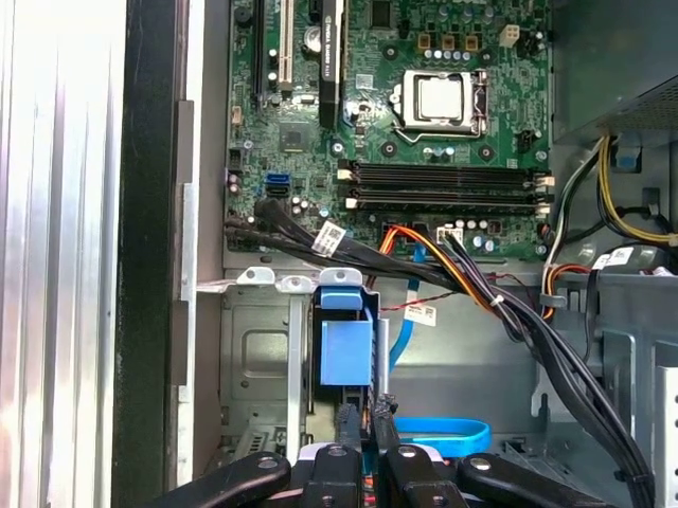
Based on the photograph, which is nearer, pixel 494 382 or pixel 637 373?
pixel 637 373

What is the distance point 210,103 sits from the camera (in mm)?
269

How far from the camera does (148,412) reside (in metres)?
0.150

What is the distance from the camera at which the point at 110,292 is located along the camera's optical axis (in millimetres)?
322

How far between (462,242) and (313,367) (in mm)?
184

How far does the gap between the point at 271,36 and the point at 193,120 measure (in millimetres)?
187

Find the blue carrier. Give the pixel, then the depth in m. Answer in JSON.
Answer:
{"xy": [345, 349], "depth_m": 0.171}

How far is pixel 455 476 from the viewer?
0.352ft

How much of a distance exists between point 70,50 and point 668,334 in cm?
44.2

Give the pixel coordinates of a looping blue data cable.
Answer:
(440, 434)

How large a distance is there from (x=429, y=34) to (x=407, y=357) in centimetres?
25.1

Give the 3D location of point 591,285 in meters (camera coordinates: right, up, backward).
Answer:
(0.156, -0.016, -0.256)

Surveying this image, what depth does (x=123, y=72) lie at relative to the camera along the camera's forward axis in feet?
0.499

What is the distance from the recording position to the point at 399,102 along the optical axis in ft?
1.039

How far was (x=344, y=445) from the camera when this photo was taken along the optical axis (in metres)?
0.124

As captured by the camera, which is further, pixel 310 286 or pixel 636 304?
pixel 636 304

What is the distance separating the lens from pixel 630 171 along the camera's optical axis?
0.337 meters

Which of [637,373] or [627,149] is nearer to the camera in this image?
[637,373]

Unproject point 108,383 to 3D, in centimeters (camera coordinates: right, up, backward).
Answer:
(-17.6, -9.5, -32.1)
